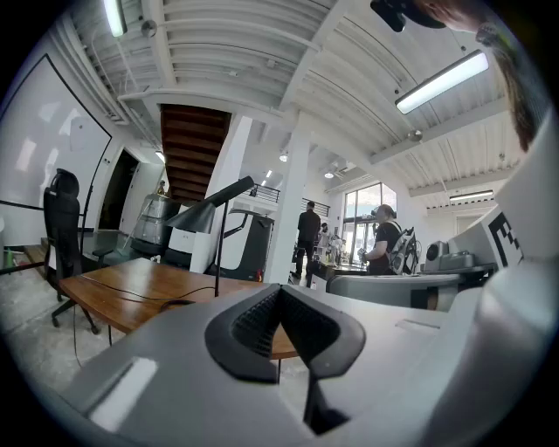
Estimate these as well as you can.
Give the depth of the spot at pixel (209, 159) relative to the camera. (in meters)

approximately 2.25 meters

Depth of the spot at pixel (314, 128) from the viewer (meters)?

approximately 1.71 meters

Please report the distance between the lens and the spot at pixel (300, 113). (in meters)

approximately 1.61 meters

Any idea how far the spot at pixel (348, 152) is from the spot at pixel (184, 199) (meters)?

approximately 3.77 meters

If I'm looking through this camera, how far away is the spot at pixel (348, 152) (meters)?

approximately 1.95 meters

If you stretched a string from the spot at pixel (238, 247) straight to the spot at pixel (314, 128), how long would it be (meters)?

approximately 2.04 meters

